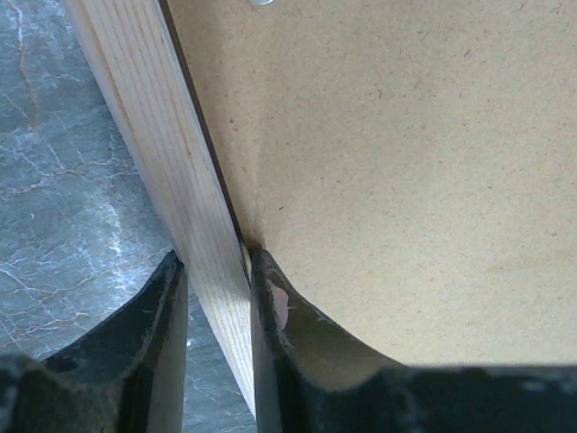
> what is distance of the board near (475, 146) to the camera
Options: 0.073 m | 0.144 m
0.144 m
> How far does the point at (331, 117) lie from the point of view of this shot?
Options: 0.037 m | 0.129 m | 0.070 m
0.129 m
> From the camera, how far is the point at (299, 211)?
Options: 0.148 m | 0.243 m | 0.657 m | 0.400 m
0.148 m
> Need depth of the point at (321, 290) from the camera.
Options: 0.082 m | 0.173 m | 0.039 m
0.173 m
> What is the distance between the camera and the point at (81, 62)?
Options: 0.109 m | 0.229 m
0.109 m
